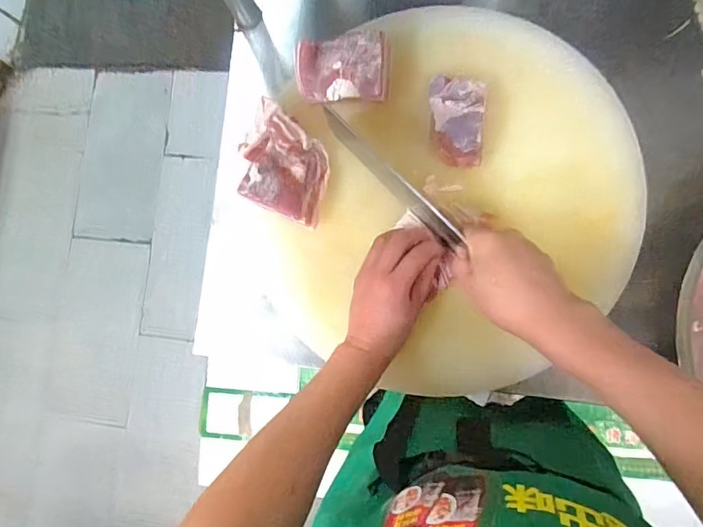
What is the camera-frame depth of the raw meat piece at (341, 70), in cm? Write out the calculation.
Opposite edges: (295, 65), (387, 65)
Actual size across the view ≈ 10.6 cm
Size in the image = 387 - 295 = 92 px
Focal length ≈ 470 px
Distance = focal length · actual size / size in the image = 470 · 10.6 / 92 = 54.2 cm
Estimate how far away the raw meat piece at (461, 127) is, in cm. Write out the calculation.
Opposite edges: (457, 76), (457, 167)
Actual size across the view ≈ 10.4 cm
Size in the image = 167 - 76 = 91 px
Distance = focal length · actual size / size in the image = 470 · 10.4 / 91 = 53.7 cm
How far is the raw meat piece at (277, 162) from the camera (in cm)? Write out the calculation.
Opposite edges: (239, 145), (326, 185)
Actual size across the view ≈ 11.1 cm
Size in the image = √((326 - 239)² + (185 - 145)²) = 96 px
Distance = focal length · actual size / size in the image = 470 · 11.1 / 96 = 54.3 cm
